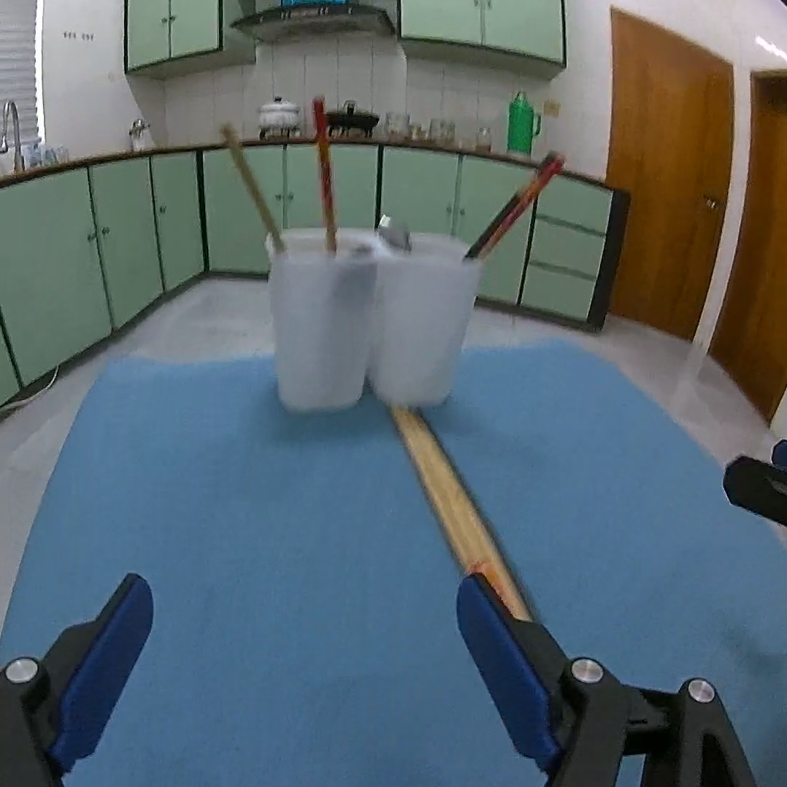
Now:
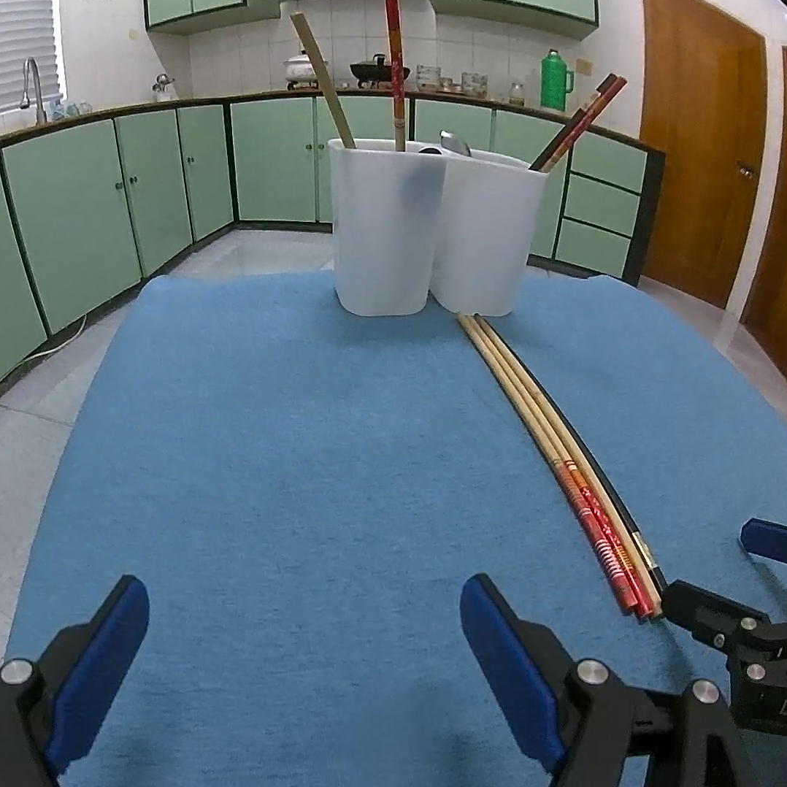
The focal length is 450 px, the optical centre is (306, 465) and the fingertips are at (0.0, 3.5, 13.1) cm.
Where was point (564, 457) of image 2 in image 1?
[475, 558]
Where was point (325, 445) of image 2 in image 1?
[251, 547]
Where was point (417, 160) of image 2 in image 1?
[347, 264]
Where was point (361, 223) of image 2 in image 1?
[295, 324]
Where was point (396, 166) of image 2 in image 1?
[327, 269]
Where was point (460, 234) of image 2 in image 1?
[393, 328]
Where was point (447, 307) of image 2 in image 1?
[382, 398]
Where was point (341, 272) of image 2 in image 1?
[279, 367]
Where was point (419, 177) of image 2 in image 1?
[350, 279]
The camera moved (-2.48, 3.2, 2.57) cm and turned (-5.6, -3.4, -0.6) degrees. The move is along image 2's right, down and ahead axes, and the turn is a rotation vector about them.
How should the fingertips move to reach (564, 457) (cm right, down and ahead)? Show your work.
Match in image 1: (475, 558)
Lens distortion: too large to triangulate
Depth by eye: about 19.8 cm
Right of the camera: about 12.9 cm
Down from the camera: about -0.4 cm
From the fingertips = (right, down, depth) - fingertips = (12.9, -0.4, 19.8) - (0.0, 3.5, 13.1) = (12.9, -3.9, 6.7) cm
Between the fingers? no
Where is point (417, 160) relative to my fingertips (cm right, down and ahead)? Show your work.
Match in image 1: (347, 264)
Lens distortion: too large to triangulate
Depth by eye: about 21.8 cm
Right of the camera: about 6.7 cm
Down from the camera: about -18.3 cm
From the fingertips = (right, down, depth) - fingertips = (6.7, -18.3, 21.8) - (0.0, 3.5, 13.1) = (6.7, -21.8, 8.7) cm
Between the fingers? no
